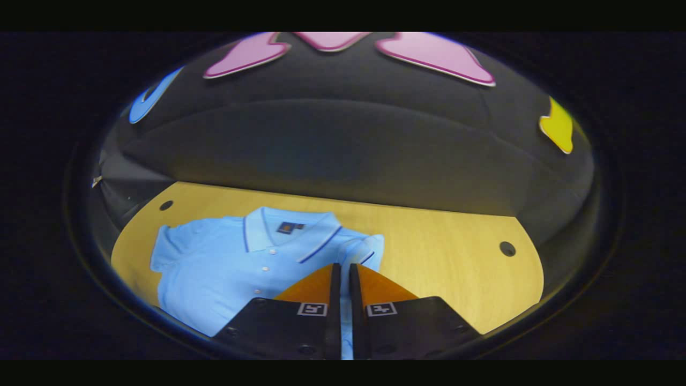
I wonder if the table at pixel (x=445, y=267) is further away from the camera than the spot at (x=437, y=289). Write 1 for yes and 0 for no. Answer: 1
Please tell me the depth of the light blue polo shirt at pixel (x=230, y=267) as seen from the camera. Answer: 8.3 inches.
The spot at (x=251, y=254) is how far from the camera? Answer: 9.1 inches.
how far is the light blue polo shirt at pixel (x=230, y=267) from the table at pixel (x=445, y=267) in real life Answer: 14.1 inches.
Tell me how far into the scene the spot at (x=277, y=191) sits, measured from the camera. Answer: 14.2 inches.
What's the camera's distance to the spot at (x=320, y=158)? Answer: 10.4 inches.
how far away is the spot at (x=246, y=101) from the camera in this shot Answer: 6.8 inches.
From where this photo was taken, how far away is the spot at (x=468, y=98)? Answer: 5.3 inches.
